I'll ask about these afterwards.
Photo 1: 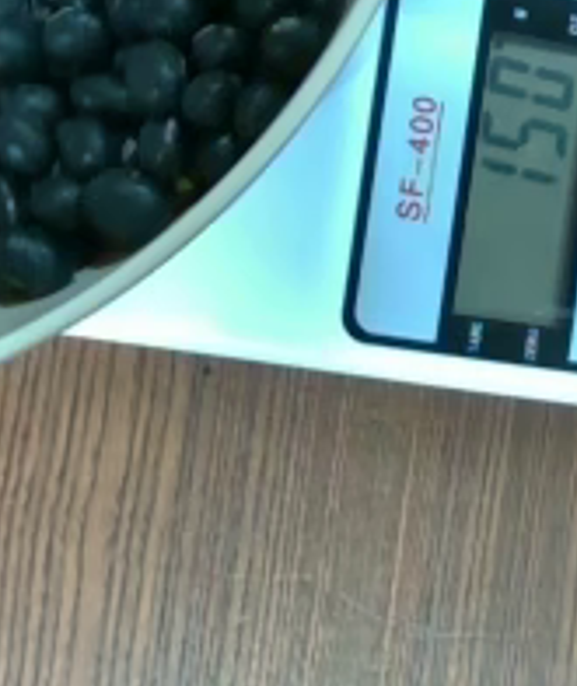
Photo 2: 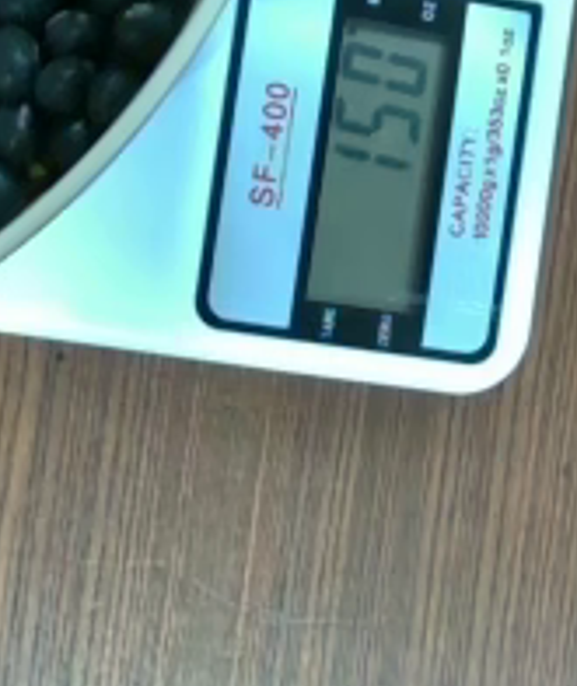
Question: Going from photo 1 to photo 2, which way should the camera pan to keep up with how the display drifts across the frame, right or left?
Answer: left

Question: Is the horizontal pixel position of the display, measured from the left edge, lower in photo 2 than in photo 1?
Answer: yes

